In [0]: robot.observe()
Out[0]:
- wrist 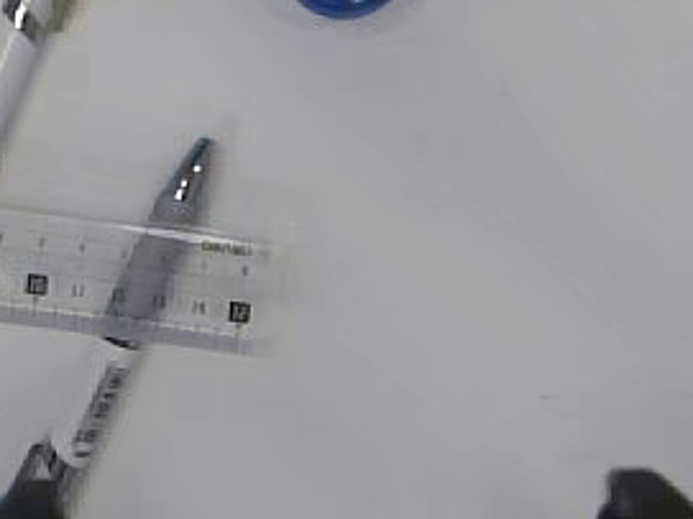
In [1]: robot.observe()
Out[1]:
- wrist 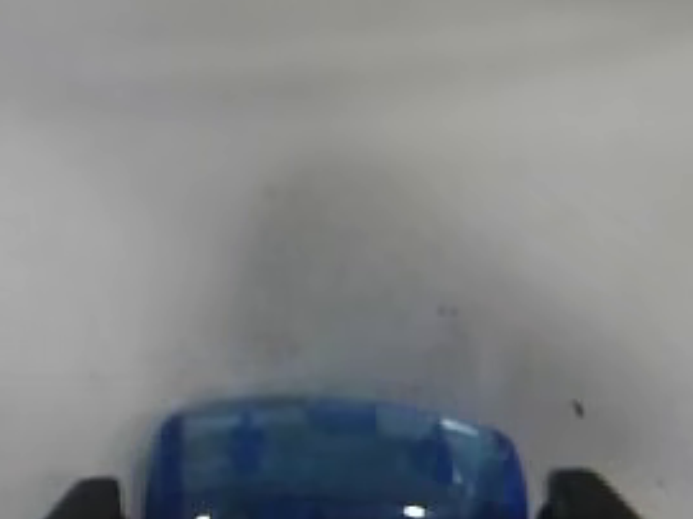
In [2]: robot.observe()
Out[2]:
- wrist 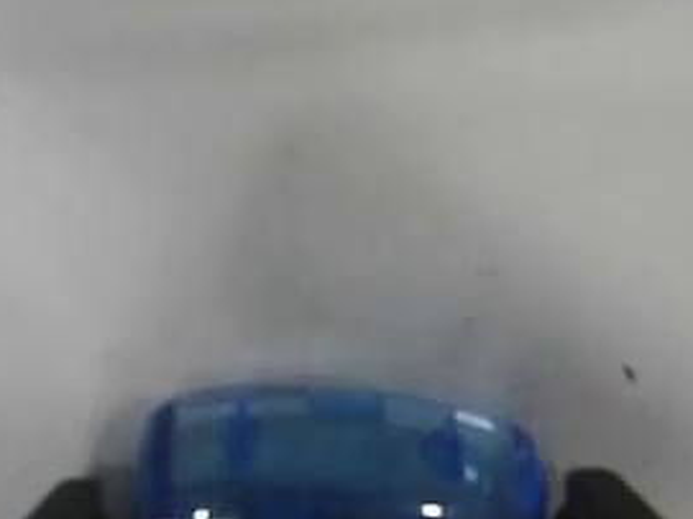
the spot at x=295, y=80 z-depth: 12 centimetres
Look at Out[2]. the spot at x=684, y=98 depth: 12 centimetres
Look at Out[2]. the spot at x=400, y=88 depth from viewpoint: 12 centimetres
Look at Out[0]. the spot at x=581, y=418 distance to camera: 33 centimetres
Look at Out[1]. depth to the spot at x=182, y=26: 12 centimetres
